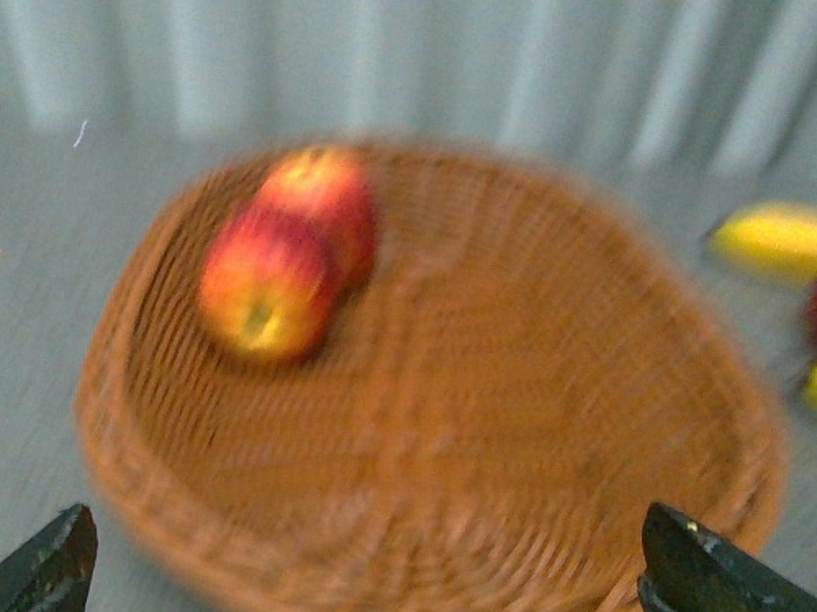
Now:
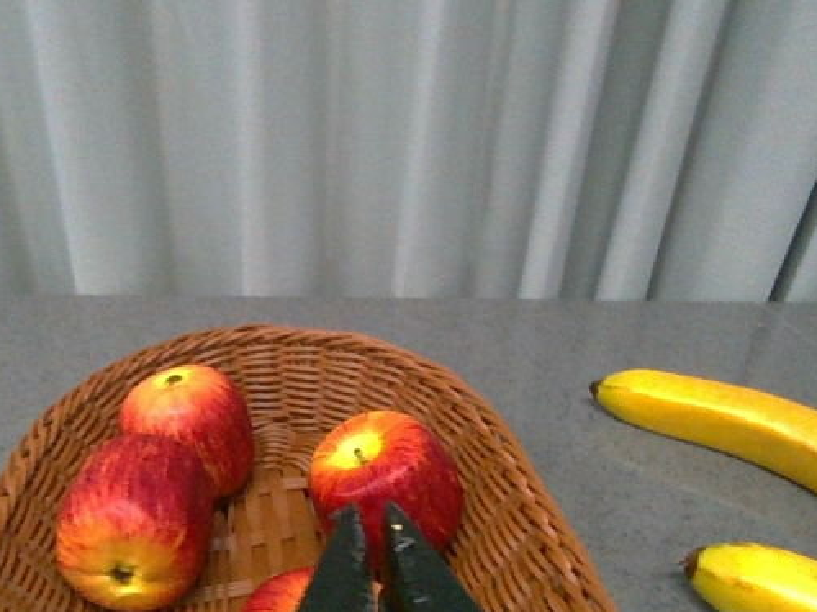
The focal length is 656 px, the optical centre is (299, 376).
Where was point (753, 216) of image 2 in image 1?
out of view
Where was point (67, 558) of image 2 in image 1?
[209, 302]
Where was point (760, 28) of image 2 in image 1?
out of view
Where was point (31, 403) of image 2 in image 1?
[149, 215]
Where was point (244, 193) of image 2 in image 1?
[360, 30]
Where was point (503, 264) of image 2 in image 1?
[617, 125]
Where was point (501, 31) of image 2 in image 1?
out of view
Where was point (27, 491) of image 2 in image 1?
[170, 252]
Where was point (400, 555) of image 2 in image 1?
on the gripper
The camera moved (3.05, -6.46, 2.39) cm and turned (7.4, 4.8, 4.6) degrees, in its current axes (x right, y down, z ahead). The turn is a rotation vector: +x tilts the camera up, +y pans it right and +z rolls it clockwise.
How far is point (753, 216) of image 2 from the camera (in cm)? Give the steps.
Same point in image 1: out of view, so can't triangulate
Estimated depth ≈ 57.1 cm
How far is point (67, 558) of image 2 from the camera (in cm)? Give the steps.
Same point in image 1: (209, 302)
Lens distortion: small
Corrected for the turn = (209, 302) rotated by (-7.4, -4.8, -4.6) degrees = (151, 396)
Parallax in y = 396 - 558 = -162 px
Pixels from centre = 396 - 376 = 20 px
Depth = (focal length * move down - pixels from centre * move ahead) / parallax = (656 * (-6.46) - 20 * 2.39) / (-162) = (-4237.76 - 47.8) / (-162) = -4285.56 / (-162) = 26.5 cm
